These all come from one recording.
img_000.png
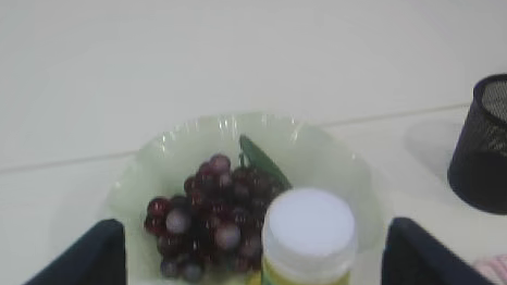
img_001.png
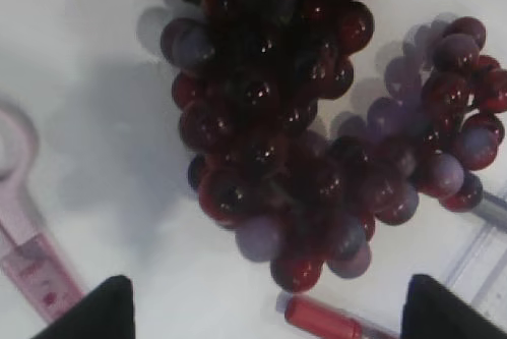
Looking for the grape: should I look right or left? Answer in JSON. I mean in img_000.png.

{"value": "left"}

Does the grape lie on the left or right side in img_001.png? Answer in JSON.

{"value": "right"}

